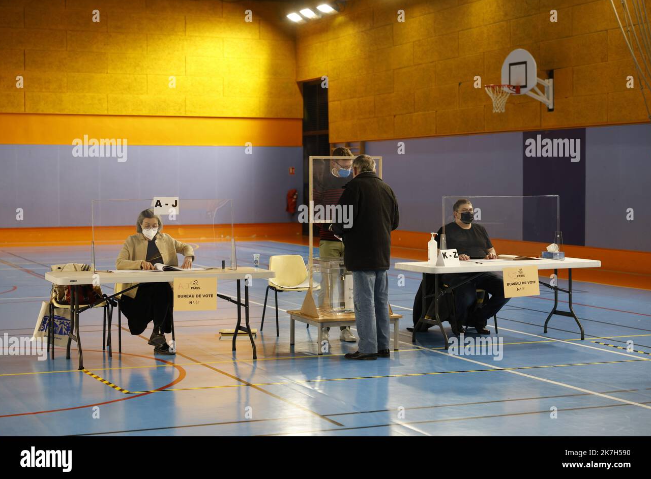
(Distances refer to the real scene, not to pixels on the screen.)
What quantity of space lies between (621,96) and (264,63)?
508 inches

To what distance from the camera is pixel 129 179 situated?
22.9 m

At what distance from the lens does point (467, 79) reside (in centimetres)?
1782

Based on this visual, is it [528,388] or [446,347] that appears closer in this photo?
[528,388]

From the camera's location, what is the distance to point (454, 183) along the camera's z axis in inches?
732

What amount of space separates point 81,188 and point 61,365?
52.9 ft

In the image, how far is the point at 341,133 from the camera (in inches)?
899

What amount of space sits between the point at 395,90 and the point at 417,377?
1451cm

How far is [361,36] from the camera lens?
21.5 m

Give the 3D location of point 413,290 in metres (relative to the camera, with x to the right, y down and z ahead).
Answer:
(1.34, 0.78, 12.43)

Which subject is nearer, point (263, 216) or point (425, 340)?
point (425, 340)

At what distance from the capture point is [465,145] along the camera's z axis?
59.5 ft

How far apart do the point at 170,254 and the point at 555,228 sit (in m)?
4.20

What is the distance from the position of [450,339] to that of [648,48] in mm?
6483

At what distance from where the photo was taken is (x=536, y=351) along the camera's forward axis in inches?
306

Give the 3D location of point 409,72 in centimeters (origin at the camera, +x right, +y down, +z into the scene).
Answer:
(203, -402, 1965)

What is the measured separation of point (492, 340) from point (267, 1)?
18520mm

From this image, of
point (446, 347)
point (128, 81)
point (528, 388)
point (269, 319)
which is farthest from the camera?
point (128, 81)

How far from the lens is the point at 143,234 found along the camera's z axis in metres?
7.64

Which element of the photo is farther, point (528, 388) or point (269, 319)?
point (269, 319)

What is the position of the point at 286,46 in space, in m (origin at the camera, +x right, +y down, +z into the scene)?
(-1.19, -5.91, 24.93)

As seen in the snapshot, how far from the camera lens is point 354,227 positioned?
7172 mm

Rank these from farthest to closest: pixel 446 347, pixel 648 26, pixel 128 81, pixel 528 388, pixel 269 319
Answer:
pixel 128 81 → pixel 648 26 → pixel 269 319 → pixel 446 347 → pixel 528 388
